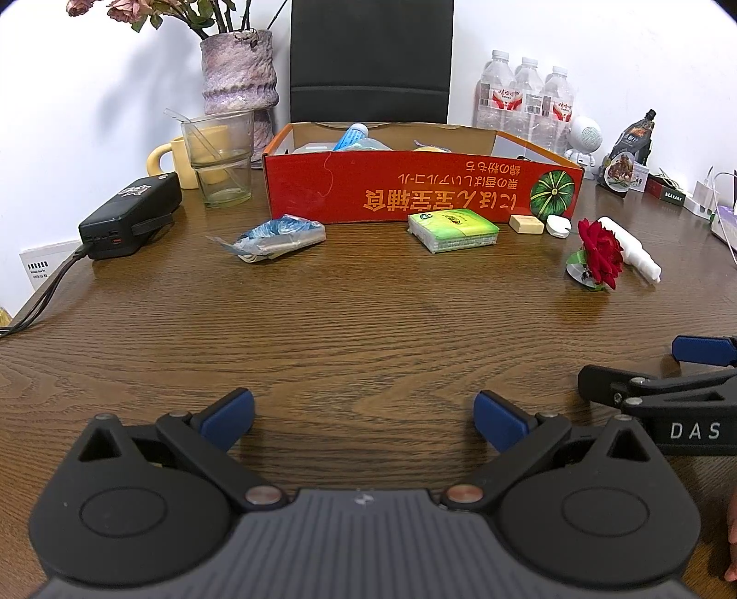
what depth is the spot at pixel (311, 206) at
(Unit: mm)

292 millimeters

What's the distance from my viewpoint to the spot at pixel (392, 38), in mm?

398 millimeters

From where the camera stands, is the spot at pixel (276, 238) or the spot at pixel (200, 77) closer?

The spot at pixel (276, 238)

